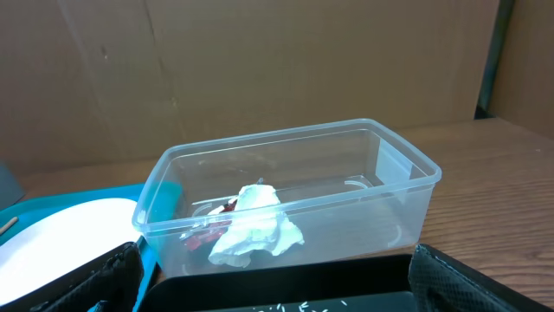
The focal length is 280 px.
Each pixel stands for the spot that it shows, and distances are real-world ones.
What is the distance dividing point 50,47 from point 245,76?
1.191ft

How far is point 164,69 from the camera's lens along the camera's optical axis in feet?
1.803

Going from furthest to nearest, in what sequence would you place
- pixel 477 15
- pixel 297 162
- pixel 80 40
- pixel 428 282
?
pixel 477 15 > pixel 80 40 > pixel 297 162 > pixel 428 282

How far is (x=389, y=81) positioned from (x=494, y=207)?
1.048 feet

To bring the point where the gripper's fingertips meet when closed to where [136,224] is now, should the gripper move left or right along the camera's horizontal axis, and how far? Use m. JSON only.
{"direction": "left", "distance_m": 0.128}

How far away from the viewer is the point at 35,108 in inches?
22.23

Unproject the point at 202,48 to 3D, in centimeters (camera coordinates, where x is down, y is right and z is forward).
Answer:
(-20.3, -13.7, 53.7)

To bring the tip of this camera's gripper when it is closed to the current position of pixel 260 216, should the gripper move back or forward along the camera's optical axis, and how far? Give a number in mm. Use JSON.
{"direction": "forward", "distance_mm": 171}

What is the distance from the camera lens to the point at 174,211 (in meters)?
0.374

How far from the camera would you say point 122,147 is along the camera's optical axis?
2.020 feet

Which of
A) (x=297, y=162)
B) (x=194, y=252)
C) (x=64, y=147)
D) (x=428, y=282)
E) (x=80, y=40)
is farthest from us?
(x=64, y=147)

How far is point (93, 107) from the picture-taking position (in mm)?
572

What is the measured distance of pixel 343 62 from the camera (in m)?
0.568

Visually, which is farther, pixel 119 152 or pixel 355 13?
pixel 119 152

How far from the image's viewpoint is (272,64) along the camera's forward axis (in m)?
0.560

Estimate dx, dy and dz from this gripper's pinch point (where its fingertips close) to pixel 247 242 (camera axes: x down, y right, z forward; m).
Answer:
(0.055, -0.028, 0.196)

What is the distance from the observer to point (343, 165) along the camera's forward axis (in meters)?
0.458

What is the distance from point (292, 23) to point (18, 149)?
0.637 m

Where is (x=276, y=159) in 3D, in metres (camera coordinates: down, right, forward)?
(0.007, 0.003, 0.443)

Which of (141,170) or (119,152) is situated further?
(119,152)

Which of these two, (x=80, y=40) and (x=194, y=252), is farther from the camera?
(x=80, y=40)

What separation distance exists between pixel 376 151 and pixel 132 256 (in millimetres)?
384

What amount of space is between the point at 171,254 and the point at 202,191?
171mm

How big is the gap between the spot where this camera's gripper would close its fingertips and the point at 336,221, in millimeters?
206

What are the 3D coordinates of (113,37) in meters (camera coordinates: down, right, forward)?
(-0.217, -0.298, 0.517)

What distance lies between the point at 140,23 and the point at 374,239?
1.730 ft

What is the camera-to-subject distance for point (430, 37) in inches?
22.01
